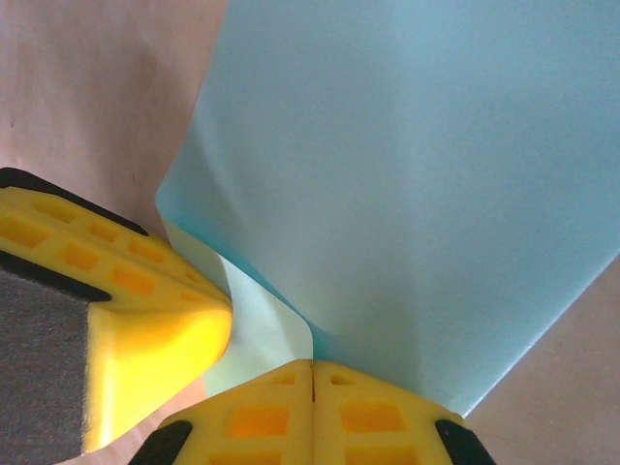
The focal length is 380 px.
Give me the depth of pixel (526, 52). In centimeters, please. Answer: 6.3 centimeters
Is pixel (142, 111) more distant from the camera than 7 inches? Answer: no
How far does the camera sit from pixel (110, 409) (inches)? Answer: 3.1 inches
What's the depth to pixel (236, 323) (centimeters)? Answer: 10.7 centimeters
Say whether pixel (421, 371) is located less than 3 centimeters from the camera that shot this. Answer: no
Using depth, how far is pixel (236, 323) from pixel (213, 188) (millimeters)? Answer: 38 millimeters
